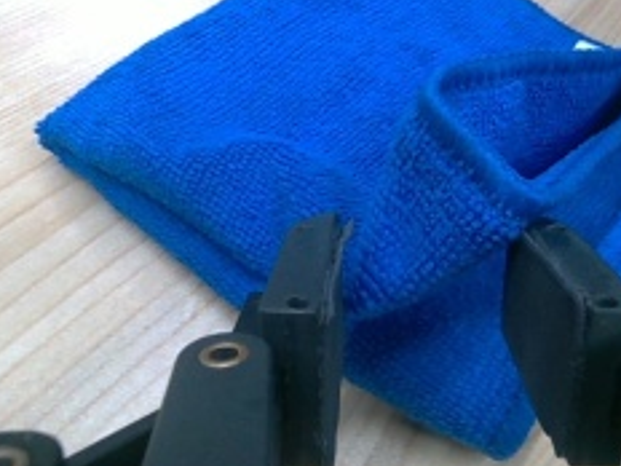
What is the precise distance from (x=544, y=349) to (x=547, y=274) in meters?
0.011

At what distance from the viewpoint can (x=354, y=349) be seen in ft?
0.376

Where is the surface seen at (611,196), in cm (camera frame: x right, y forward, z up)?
(8.4, 15.5, 1.0)

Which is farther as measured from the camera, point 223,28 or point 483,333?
point 223,28

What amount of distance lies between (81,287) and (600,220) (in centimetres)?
13.6

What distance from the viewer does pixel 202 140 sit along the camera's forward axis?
0.493 ft

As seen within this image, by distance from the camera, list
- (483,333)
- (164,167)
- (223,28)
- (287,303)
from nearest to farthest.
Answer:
(287,303), (483,333), (164,167), (223,28)

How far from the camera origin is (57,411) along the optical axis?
0.134 m

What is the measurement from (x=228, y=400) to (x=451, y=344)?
65 millimetres

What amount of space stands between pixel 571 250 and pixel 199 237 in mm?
93

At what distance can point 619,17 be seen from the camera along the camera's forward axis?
0.728 feet

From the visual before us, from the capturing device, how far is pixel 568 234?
0.086 metres

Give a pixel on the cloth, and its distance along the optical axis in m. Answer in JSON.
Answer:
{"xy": [333, 108], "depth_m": 0.164}

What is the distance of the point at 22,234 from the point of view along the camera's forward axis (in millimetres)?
158

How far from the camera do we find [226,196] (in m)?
0.142

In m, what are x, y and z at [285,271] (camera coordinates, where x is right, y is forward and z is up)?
(-0.003, 0.085, -0.006)

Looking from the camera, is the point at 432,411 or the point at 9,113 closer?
the point at 432,411

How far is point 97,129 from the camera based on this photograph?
0.155 meters
